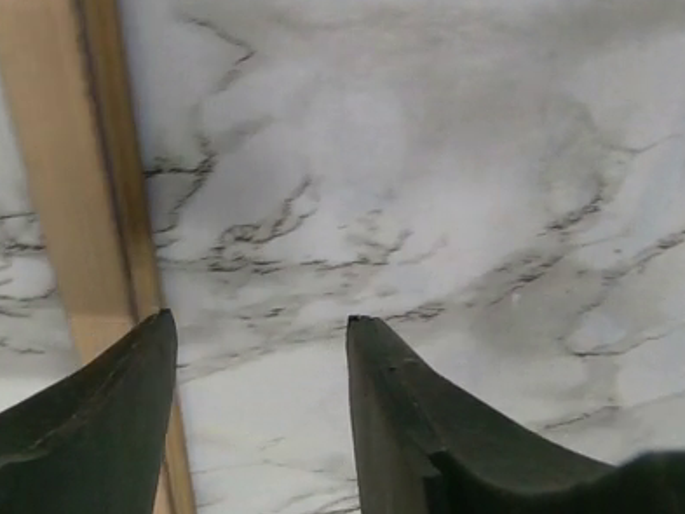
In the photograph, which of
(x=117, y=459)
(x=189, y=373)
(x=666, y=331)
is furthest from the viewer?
(x=666, y=331)

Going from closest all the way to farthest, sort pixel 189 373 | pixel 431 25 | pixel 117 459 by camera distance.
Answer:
pixel 117 459
pixel 431 25
pixel 189 373

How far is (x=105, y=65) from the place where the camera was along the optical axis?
0.437 feet

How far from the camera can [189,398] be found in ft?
0.67

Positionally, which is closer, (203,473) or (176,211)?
(176,211)

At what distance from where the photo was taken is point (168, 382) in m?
0.14

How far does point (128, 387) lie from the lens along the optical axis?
0.10 m

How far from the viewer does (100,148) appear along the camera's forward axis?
13.5cm

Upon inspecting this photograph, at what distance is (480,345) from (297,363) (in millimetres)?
57

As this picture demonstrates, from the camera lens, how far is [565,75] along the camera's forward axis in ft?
0.52

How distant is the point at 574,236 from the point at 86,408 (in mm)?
144

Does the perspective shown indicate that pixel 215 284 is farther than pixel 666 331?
No

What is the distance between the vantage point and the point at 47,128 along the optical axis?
0.13 meters

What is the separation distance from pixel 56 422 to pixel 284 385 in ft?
0.42

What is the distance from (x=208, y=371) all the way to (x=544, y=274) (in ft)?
0.33

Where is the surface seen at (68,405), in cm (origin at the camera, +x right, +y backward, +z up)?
(-3.7, -9.0, -2.0)

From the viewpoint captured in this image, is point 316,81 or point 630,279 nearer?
point 316,81

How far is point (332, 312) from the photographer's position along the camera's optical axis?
0.19m

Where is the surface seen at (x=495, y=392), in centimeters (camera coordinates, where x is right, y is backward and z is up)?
(5.0, -23.0, -4.5)

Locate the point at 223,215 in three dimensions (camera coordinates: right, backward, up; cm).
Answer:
(-2.9, -16.6, 1.0)

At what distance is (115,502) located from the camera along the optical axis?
9.7 cm

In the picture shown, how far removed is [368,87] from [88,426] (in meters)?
0.10

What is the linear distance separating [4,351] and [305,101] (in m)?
0.11
